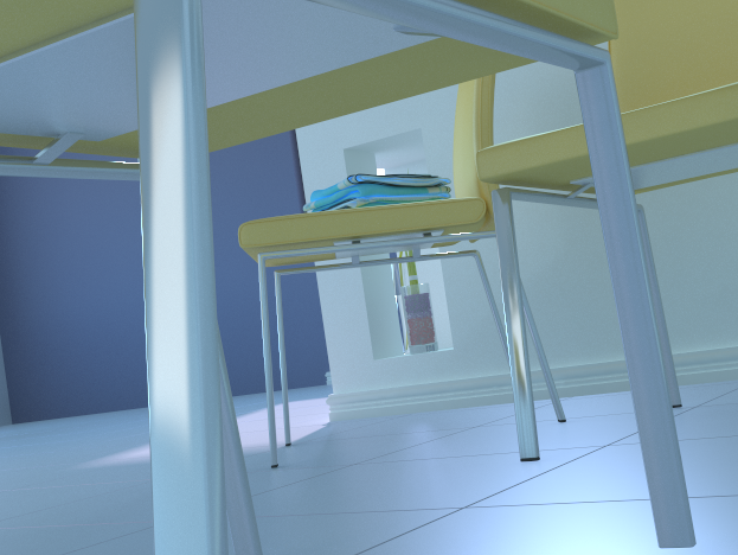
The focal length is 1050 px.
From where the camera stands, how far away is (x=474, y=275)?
7.40 ft

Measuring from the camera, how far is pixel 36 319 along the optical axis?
653 centimetres

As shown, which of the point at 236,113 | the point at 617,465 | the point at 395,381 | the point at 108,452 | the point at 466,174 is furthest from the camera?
the point at 108,452

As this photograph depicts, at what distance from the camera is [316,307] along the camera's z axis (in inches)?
208

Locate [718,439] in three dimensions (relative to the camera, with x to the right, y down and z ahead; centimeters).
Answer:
(40, 18, 117)

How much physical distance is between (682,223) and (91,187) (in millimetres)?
4772

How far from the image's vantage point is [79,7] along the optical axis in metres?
0.48

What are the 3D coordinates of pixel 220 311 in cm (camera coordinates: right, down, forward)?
(-79, 18, 566)

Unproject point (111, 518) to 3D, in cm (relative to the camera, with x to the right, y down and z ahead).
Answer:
(-31, 30, 131)

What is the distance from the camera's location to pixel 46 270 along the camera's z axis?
6456mm

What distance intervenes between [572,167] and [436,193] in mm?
559

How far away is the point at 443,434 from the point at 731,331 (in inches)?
24.3

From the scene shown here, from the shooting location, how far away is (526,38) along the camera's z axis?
22.2 inches

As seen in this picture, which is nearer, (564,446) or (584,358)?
(564,446)

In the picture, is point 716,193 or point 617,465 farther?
point 716,193

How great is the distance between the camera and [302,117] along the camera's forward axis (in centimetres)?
79

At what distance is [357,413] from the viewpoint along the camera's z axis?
2429mm

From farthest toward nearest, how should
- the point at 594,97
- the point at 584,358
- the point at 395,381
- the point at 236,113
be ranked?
the point at 395,381, the point at 584,358, the point at 236,113, the point at 594,97

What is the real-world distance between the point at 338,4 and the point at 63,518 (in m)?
1.10

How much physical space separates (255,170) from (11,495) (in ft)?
12.4

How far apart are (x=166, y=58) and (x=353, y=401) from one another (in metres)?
2.12

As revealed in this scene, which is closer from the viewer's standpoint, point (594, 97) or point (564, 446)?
point (594, 97)

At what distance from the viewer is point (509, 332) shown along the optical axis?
1.25 metres
